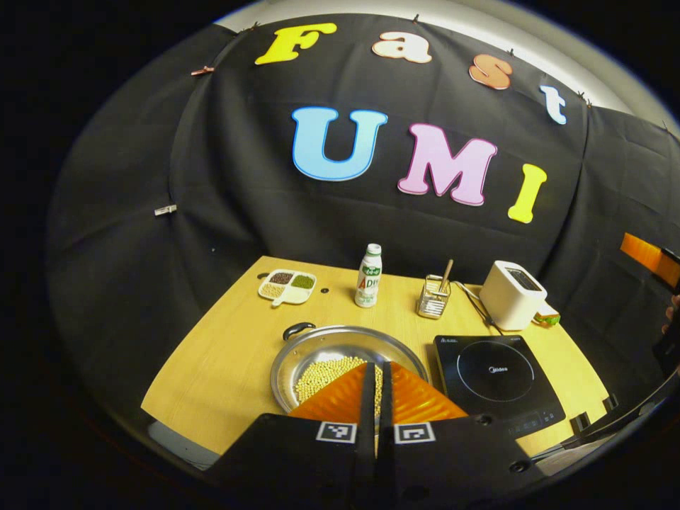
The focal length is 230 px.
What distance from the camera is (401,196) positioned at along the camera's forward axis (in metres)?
0.784

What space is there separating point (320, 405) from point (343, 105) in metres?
0.874

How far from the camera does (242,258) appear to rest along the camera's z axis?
0.907 m

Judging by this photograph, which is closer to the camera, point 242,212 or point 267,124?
point 267,124

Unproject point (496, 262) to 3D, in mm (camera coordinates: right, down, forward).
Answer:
(526, 27, 633)

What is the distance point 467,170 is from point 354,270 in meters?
0.620

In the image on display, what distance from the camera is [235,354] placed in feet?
1.435

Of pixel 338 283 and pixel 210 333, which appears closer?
pixel 210 333

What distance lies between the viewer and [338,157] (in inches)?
28.71

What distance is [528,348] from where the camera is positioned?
378 mm

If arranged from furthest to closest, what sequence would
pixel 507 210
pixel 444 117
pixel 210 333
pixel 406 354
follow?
pixel 507 210 > pixel 444 117 > pixel 210 333 > pixel 406 354

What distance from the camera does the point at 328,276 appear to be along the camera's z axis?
80.3cm

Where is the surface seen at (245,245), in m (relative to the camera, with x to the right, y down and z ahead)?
(-0.394, -0.045, 0.883)

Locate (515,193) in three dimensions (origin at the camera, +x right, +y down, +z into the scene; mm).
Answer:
(715, -302, 704)

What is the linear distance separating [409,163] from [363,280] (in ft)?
1.639

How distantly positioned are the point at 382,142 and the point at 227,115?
0.624 metres

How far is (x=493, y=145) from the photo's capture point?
2.080 ft

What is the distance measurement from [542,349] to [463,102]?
1034mm

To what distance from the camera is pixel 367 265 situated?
23.48 inches

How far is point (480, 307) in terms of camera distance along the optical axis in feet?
2.119

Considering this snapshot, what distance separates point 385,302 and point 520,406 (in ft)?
1.707

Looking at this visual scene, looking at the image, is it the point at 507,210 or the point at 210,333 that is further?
the point at 507,210

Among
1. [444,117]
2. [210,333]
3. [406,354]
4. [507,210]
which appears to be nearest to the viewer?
[406,354]
